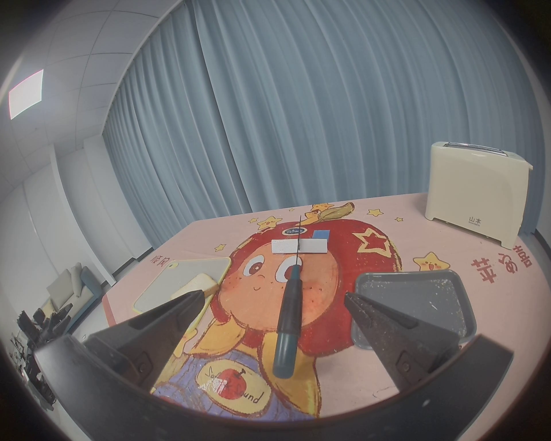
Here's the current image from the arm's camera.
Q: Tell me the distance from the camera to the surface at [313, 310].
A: 17.8 cm, roughly.
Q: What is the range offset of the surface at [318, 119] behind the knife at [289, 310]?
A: Just about 57.7 cm.
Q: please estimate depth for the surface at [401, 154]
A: 64.4 cm from the camera.
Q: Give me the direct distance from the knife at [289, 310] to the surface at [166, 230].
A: Estimated: 261.6 cm.
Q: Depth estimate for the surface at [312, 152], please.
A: Looks like 82.9 cm.
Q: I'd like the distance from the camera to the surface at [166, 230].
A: It's about 206.0 cm away.
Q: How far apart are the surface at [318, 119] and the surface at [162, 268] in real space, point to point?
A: Close to 98.7 cm.
